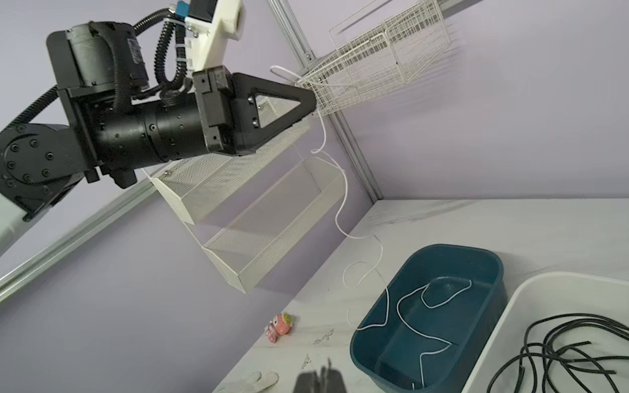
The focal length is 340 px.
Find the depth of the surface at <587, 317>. Approximately 41.5 centimetres
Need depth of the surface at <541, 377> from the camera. Approximately 40.0 centimetres
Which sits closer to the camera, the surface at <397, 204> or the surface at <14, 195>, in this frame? The surface at <14, 195>
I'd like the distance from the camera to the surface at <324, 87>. Approximately 81.1 centimetres
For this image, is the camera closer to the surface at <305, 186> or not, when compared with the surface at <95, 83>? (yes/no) No
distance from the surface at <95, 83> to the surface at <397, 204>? Approximately 74.9 centimetres
